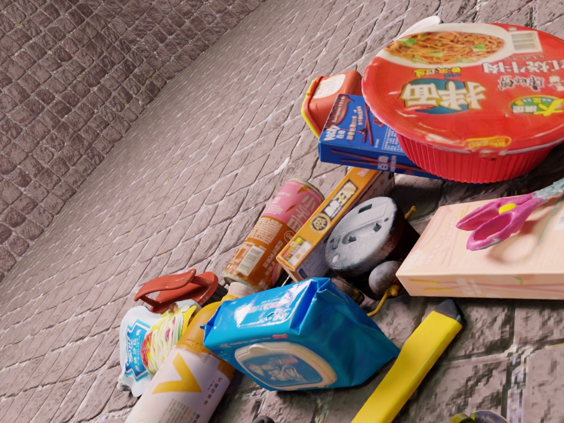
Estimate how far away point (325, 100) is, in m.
0.752
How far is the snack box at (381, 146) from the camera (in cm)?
52.5
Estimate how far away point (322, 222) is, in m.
0.543
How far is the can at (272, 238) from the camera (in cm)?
64.7
